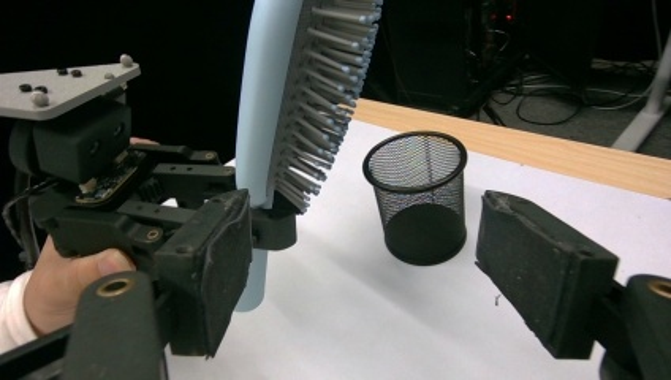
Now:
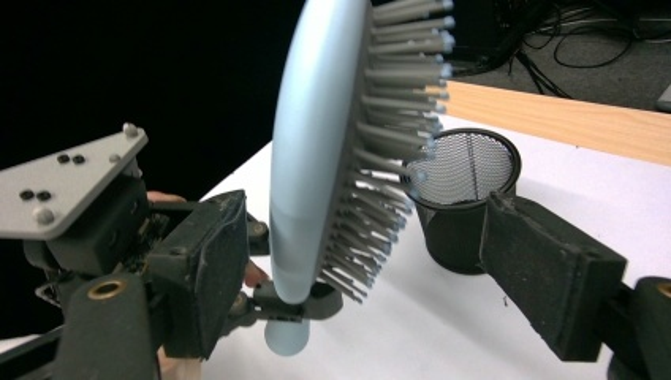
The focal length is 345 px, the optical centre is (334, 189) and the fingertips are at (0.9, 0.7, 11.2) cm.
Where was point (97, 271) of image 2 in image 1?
[75, 177]
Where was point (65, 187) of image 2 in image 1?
[61, 88]
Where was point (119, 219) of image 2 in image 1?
[103, 131]
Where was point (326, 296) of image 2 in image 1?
[283, 219]
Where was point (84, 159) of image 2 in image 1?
[81, 74]
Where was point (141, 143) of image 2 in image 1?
[134, 73]
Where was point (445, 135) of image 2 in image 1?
[406, 136]
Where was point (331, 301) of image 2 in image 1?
[287, 226]
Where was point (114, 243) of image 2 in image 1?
[95, 152]
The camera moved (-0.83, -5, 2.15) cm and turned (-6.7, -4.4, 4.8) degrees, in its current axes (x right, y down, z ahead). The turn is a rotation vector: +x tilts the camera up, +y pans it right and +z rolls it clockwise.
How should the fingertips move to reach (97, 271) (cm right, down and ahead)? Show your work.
Match in image 1: (75, 177)
Lens distortion: small
With the camera's turn undone = (75, 177) rotated by (6.7, 4.4, -4.8) degrees = (111, 158)
Disparity in y = 158 - 271 = -113 px
Pixels from centre = 158 - 189 = -31 px
Depth = (focal length * move down - pixels from centre * move ahead) / disparity = (345 * (-5) - (-31) * 2.15) / (-113) = (-1725 - (-66.65)) / (-113) = -1658.35 / (-113) = 14.7 cm
Right of the camera ~ -10.3 cm
Down from the camera ~ 3.5 cm
From the fingertips = (right, down, depth) - fingertips = (-10.3, 3.5, 14.7) - (0.9, 0.7, 11.2) = (-11.2, 2.8, 3.5) cm
If I closed now, would that point be between the fingertips? no
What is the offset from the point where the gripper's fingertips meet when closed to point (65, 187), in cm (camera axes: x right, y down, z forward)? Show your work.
Match in image 1: (61, 88)
Lens distortion: small
With the camera's turn undone = (61, 88) rotated by (6.7, 4.4, -4.8) degrees = (84, 72)
Disparity in y = 72 - 187 = -115 px
Pixels from centre = 72 - 189 = -117 px
Depth = (focal length * move down - pixels from centre * move ahead) / disparity = (345 * (-5) - (-117) * 2.15) / (-115) = (-1725 - (-251.55)) / (-115) = -1473.45 / (-115) = 12.8 cm
Right of the camera = (x - centre x) * depth / focal length = (65 - 334) * 12.8 / 345 = -10.0 cm
Down from the camera = (y - centre y) * depth / focal length = (187 - 189) * 12.8 / 345 = -0.1 cm
From the fingertips = (right, down, depth) - fingertips = (-10.0, -0.1, 12.8) - (0.9, 0.7, 11.2) = (-10.9, -0.8, 1.6) cm
If I closed now, would that point be between the fingertips? no
